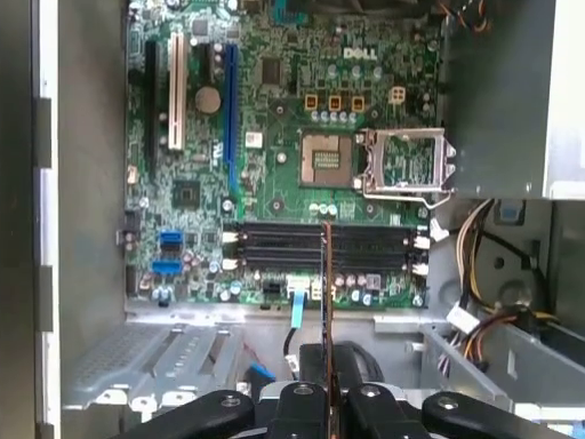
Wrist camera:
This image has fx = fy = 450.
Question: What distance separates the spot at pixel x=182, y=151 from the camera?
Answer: 14.1 inches.

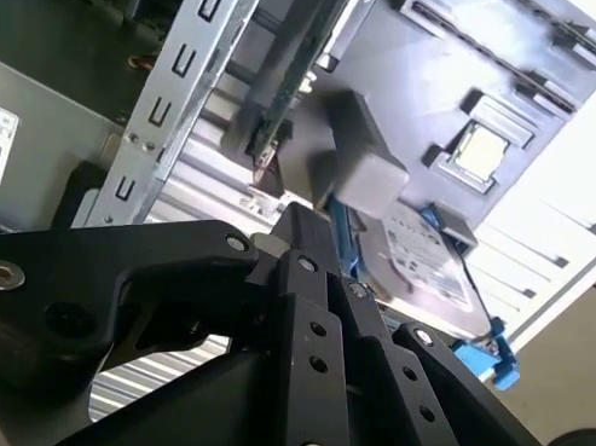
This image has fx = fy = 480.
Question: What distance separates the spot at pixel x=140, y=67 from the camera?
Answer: 10.5 inches.

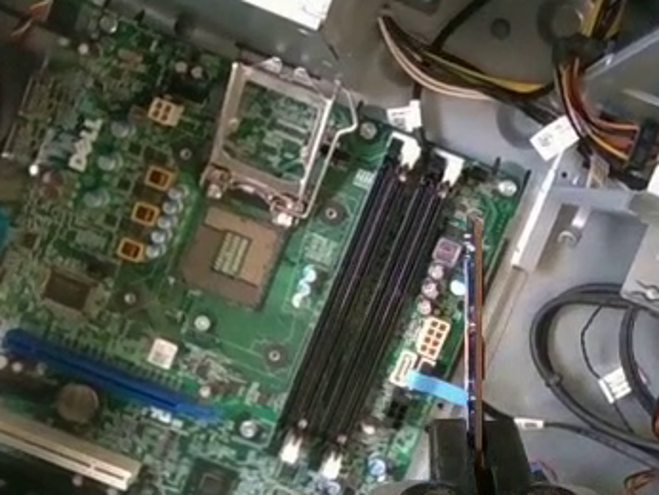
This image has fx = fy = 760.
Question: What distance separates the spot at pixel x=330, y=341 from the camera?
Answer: 14.3 inches.

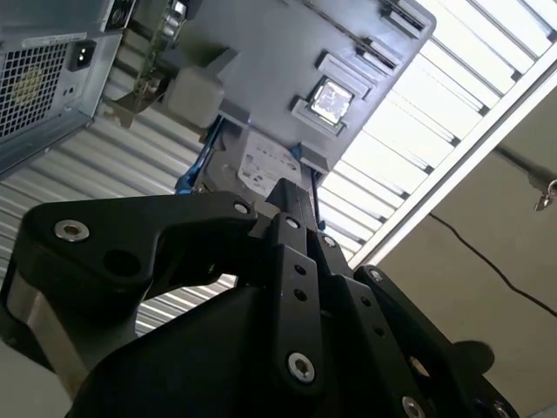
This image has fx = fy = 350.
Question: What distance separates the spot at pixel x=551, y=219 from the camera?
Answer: 50.2 inches.

